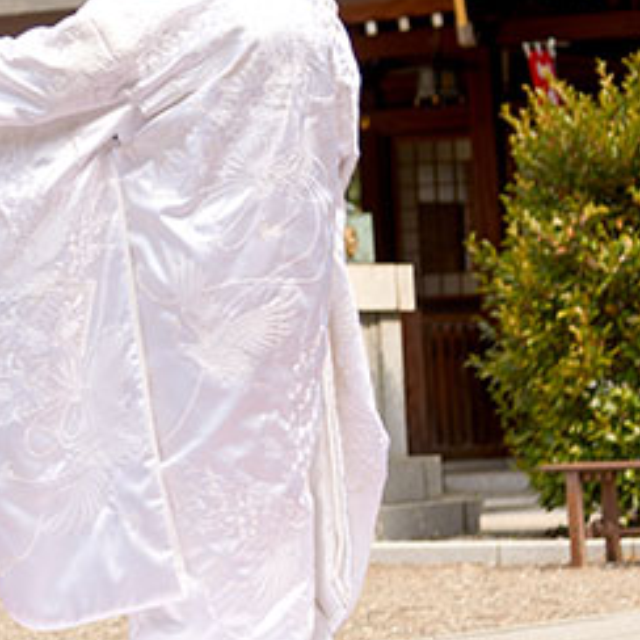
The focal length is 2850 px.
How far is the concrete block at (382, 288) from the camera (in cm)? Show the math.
Opposite edges: (350, 286), (415, 286)
Physical size: about 33.0 cm
Size in the image = 415 - 350 = 65 px
Distance from the camera = focal length * physical size / size in the image = 2850 * 33.0 / 65 = 1446.9 cm
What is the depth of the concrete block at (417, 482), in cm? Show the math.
Opposite edges: (386, 480), (444, 480)
Physical size: about 29.1 cm
Size in the image = 444 - 386 = 58 px
Distance from the camera = focal length * physical size / size in the image = 2850 * 29.1 / 58 = 1429.9 cm
